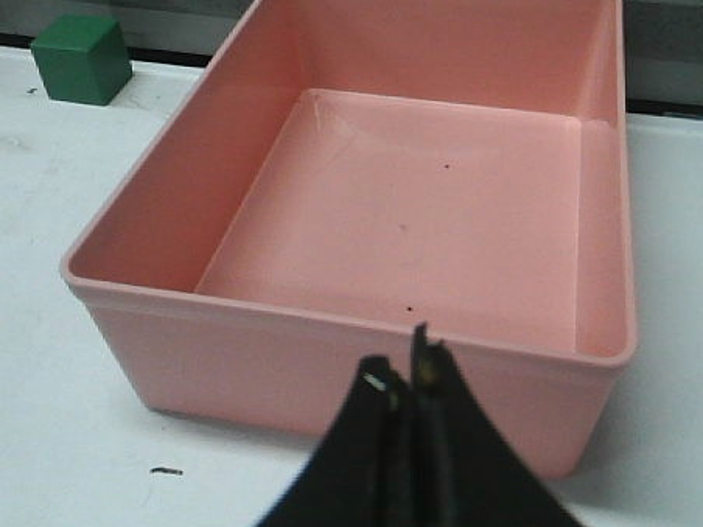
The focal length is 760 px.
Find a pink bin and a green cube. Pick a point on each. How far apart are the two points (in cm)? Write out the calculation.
Pink bin: pixel (392, 154), depth: about 54.0 cm
Green cube: pixel (81, 56), depth: about 56.6 cm
Difference in the image plane: about 24.0 cm
Depth difference = 56.6 - 54.0 = 2.6 cm
Straight-line distance = sqrt(difference in the image plane^2 + depth difference^2) = sqrt(24.0^2 + 2.6^2) = 24.1 cm
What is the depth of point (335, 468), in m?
0.082
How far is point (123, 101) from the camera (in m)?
0.589
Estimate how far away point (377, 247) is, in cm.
47.2
